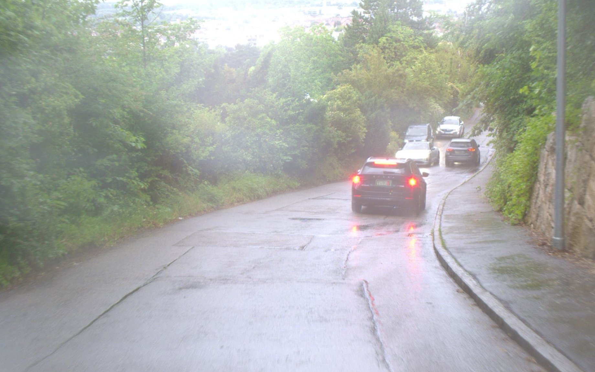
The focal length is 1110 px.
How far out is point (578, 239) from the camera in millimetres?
15140

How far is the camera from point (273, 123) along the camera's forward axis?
34.8m

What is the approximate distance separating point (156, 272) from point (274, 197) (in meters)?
17.9

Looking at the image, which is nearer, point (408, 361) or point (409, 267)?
point (408, 361)

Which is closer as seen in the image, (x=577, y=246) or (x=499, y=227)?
(x=577, y=246)

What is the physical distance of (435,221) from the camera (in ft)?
88.0

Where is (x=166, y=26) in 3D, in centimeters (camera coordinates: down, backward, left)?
(-393, -2748, 325)

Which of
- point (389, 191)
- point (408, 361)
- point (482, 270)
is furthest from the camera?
point (389, 191)

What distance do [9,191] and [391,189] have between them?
1517cm

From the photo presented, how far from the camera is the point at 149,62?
25047mm

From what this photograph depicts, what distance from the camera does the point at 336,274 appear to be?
15.0 metres

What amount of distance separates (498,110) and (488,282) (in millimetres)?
19513

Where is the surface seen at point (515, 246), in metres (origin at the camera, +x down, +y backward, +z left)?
(0.92, -17.18, -3.38)

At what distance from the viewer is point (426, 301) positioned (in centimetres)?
1215

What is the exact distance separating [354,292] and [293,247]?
667 cm

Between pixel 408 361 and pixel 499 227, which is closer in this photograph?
pixel 408 361

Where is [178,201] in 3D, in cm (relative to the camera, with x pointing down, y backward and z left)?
(36, -2639, 284)

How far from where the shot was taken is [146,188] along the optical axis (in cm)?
2321

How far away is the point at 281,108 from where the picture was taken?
130ft

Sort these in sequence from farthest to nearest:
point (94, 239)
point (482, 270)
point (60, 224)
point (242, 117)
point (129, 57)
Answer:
point (242, 117) > point (129, 57) > point (94, 239) > point (60, 224) > point (482, 270)

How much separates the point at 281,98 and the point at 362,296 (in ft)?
94.7

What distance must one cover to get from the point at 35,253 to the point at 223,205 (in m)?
14.2

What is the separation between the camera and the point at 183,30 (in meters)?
31.6
